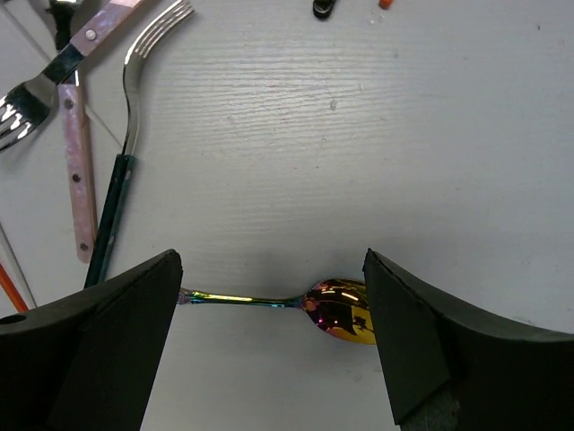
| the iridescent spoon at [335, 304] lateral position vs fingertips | right by 4 centimetres |
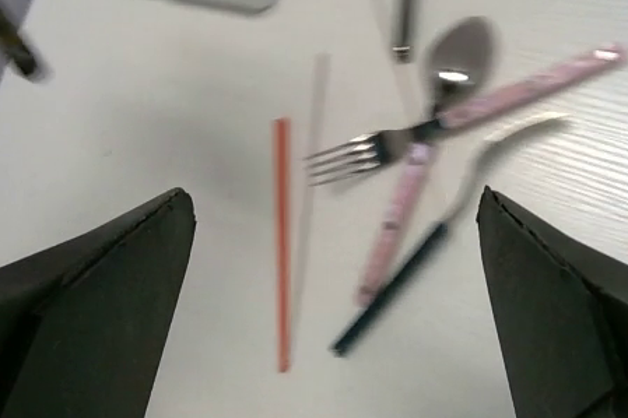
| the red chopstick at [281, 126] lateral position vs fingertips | left by 6 centimetres |
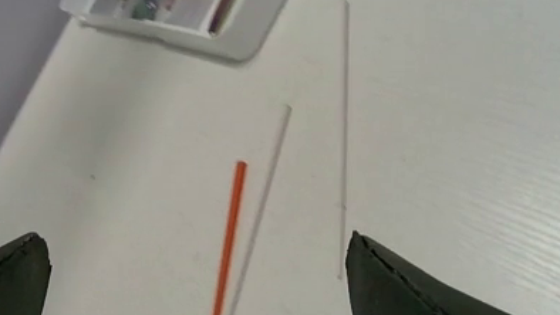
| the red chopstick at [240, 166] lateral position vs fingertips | right by 2 centimetres |
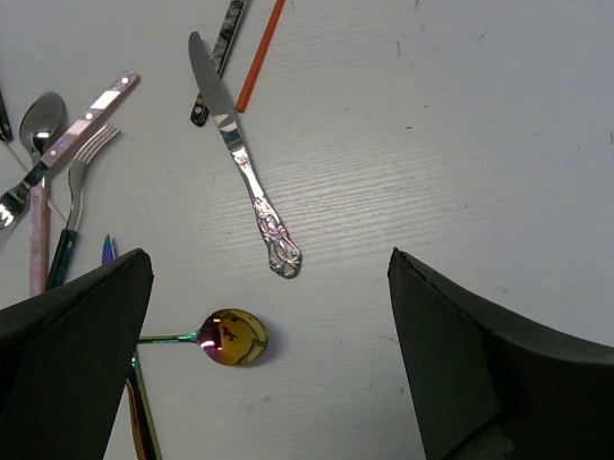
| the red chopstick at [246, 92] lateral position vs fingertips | left by 3 centimetres |
